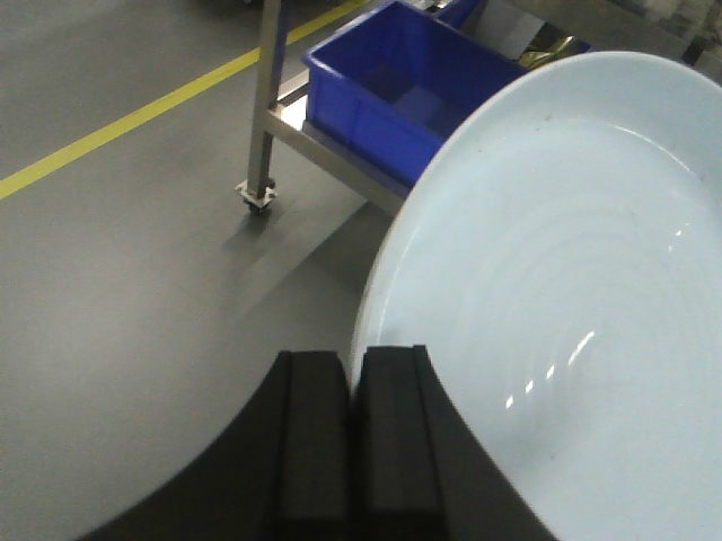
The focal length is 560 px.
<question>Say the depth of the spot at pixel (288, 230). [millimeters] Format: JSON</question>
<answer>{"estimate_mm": 1498}</answer>
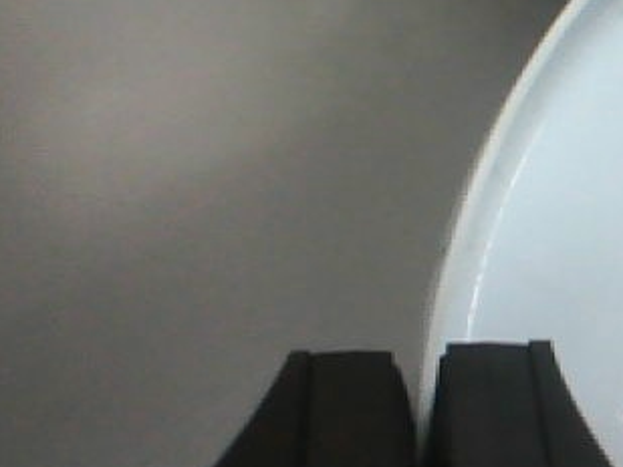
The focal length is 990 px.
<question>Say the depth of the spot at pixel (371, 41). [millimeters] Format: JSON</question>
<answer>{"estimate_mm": 1638}</answer>
